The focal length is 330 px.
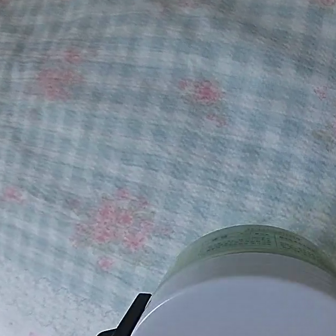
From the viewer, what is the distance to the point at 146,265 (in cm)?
20.0

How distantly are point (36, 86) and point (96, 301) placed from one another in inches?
6.63

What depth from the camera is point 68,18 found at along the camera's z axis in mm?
247

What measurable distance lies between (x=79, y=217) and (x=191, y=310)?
0.546ft

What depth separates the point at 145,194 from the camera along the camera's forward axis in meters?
0.203

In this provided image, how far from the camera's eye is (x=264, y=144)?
17.9 cm

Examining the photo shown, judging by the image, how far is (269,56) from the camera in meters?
0.181

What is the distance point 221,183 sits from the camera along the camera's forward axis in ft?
0.611

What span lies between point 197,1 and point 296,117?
4.13 inches

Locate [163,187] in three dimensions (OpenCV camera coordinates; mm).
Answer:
(-3, 11, 200)

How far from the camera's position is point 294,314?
2.42 inches

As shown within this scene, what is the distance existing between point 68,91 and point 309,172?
175 mm

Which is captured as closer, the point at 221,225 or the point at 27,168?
the point at 221,225

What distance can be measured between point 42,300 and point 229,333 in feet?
0.687

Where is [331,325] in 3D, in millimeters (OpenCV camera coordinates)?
(34, 34, 59)

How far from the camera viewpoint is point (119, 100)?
21.6 centimetres

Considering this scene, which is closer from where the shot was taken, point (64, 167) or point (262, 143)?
point (262, 143)

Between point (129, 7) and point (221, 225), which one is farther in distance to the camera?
point (129, 7)

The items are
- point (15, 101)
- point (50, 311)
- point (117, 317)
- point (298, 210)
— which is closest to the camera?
point (298, 210)

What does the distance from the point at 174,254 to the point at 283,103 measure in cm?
10.8

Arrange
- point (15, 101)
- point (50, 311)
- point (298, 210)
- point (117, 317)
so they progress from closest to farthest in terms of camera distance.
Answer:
1. point (298, 210)
2. point (117, 317)
3. point (50, 311)
4. point (15, 101)

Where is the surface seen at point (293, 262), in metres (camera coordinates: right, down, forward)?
(0.029, 0.022, 0.073)

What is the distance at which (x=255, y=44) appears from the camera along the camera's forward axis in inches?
7.29
